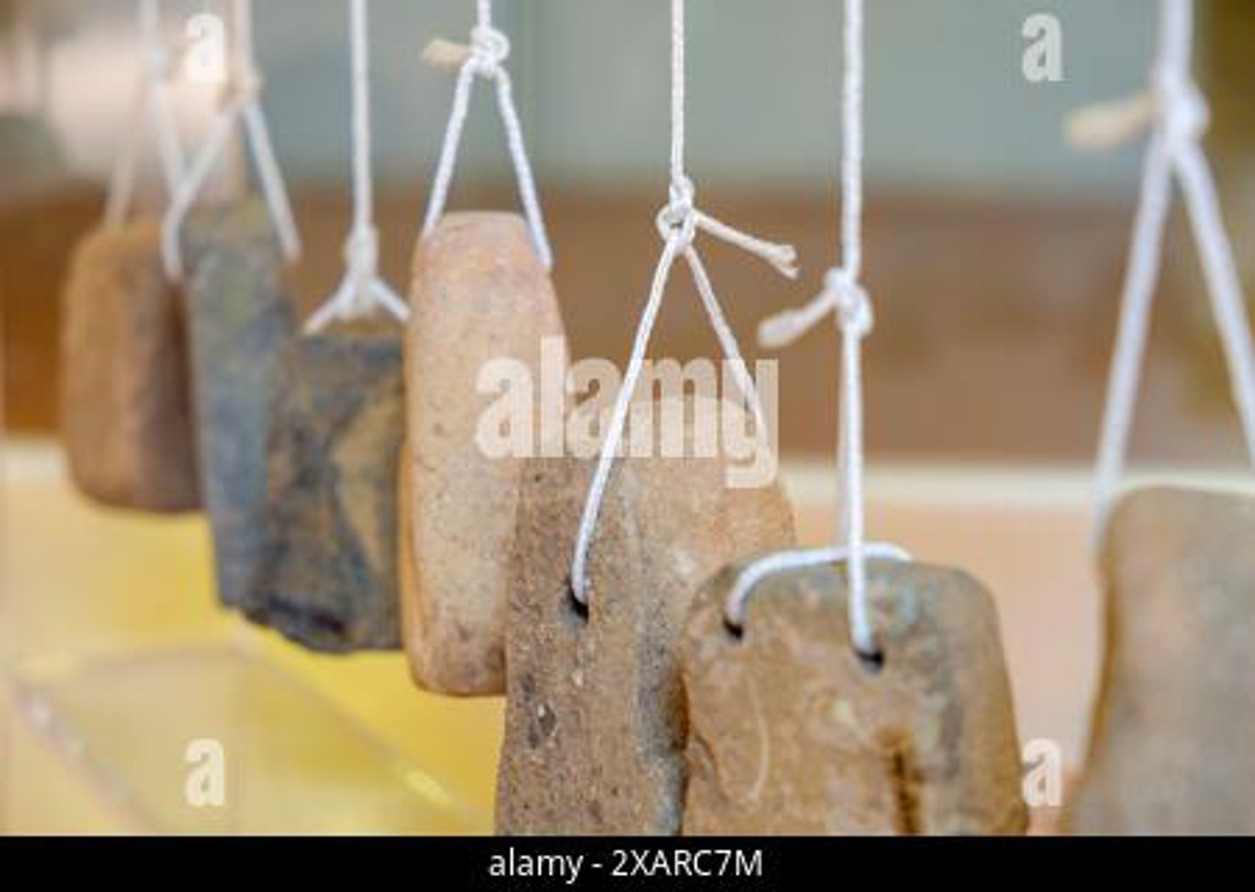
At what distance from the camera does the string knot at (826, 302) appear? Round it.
21 in.
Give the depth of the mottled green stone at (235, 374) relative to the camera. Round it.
30 in.
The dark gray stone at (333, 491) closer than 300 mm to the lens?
No.
